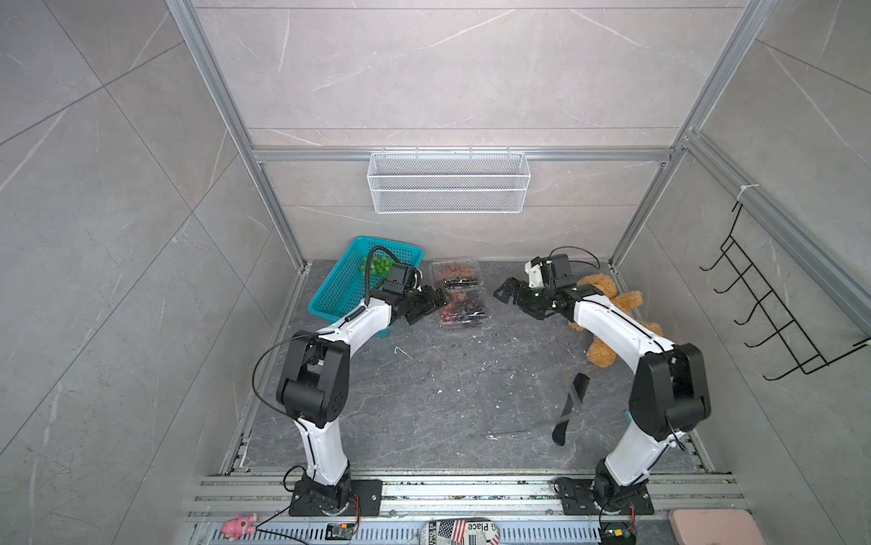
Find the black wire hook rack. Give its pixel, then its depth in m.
(786, 322), 0.632 m
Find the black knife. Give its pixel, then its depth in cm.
(580, 382), 94.7 cm
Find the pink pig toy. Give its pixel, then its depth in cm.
(233, 528), 69.3 cm
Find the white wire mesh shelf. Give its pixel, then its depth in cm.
(394, 187), 95.5 cm
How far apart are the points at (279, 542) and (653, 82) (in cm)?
135.8
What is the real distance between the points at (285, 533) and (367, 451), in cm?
22.4
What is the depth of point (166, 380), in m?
0.682
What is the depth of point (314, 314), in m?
0.971
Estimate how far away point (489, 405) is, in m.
0.891
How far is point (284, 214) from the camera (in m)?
1.097
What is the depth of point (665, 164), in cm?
95.3
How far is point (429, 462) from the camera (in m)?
0.807
